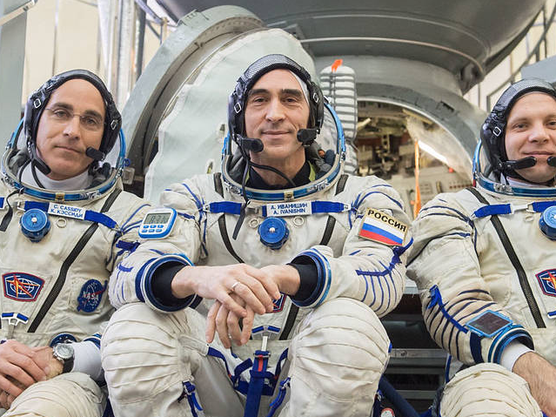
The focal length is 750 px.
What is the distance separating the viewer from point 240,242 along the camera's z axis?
185cm

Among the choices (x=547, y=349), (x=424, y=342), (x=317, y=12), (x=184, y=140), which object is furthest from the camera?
(x=317, y=12)

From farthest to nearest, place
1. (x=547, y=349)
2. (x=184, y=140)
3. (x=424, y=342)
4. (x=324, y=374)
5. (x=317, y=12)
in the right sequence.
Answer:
(x=317, y=12) → (x=184, y=140) → (x=424, y=342) → (x=547, y=349) → (x=324, y=374)

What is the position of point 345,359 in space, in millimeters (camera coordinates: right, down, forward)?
(128, 285, 1421)

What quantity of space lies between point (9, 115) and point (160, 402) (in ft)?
6.16

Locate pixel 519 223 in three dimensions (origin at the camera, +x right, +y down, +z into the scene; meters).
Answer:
(0.62, 0.04, 1.91)

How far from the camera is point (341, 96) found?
3490 mm

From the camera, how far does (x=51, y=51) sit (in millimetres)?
7866

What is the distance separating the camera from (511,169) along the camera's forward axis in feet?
6.51

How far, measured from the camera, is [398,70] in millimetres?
4042

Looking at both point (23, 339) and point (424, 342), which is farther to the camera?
point (424, 342)

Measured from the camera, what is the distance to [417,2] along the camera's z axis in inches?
152

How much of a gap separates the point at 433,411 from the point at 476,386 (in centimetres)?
39

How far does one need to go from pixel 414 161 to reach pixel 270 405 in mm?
2903

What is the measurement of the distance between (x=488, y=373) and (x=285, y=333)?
48 centimetres

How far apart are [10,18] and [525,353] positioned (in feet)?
7.72

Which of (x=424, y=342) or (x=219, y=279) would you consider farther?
(x=424, y=342)

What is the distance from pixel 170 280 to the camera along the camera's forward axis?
155 cm

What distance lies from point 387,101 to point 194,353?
2.67m

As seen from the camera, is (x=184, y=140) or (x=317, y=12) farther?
(x=317, y=12)

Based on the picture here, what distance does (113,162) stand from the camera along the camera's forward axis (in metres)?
2.26

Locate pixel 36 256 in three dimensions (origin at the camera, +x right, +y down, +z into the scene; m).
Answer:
(-0.61, 0.12, 1.92)

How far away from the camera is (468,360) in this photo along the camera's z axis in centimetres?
170
